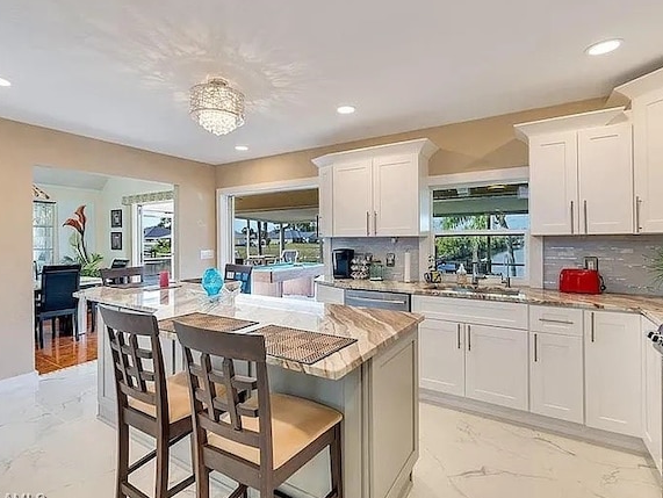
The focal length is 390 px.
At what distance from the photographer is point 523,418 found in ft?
9.73

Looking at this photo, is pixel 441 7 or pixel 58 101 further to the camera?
pixel 58 101

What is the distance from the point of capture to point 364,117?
362 centimetres

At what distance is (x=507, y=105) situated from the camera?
129 inches

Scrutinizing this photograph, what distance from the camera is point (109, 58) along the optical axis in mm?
2347

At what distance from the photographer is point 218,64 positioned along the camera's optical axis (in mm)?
2444

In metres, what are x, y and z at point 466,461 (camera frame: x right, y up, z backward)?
(0.85, -1.33, -2.48)

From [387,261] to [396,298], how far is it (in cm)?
83

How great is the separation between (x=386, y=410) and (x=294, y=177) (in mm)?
3570

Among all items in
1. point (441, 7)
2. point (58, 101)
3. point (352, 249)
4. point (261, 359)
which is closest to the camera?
point (261, 359)

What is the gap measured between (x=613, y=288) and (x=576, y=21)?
2114mm

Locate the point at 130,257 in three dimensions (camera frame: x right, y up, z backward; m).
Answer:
(-4.06, -0.16, -7.73)

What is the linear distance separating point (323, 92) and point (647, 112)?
2243 mm

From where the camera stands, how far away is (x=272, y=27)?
6.68 ft

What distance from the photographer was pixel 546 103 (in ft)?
10.6

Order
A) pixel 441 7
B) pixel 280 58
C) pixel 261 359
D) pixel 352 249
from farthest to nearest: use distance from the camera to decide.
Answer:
pixel 352 249 > pixel 280 58 > pixel 441 7 > pixel 261 359

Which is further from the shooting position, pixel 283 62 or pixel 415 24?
pixel 283 62

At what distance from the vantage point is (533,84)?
9.31 feet

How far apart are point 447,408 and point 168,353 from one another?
7.35ft

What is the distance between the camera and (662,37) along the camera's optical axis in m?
2.18

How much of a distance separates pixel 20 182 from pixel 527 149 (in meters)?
4.73

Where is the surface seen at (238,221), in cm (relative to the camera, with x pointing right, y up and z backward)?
(-163, 49, -670)

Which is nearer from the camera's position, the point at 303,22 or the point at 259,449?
the point at 259,449
